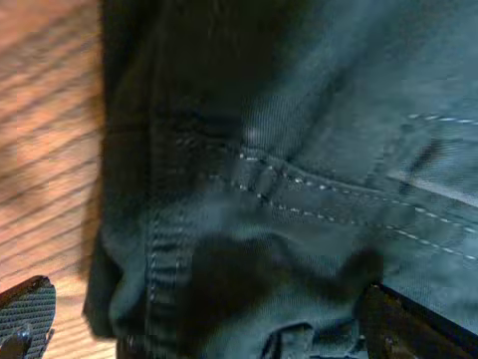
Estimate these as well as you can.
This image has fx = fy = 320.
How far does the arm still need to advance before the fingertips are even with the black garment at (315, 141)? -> 2.4 centimetres
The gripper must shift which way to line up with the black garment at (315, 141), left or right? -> right
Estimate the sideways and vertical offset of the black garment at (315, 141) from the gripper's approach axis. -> 3.3 centimetres right, 3.9 centimetres up
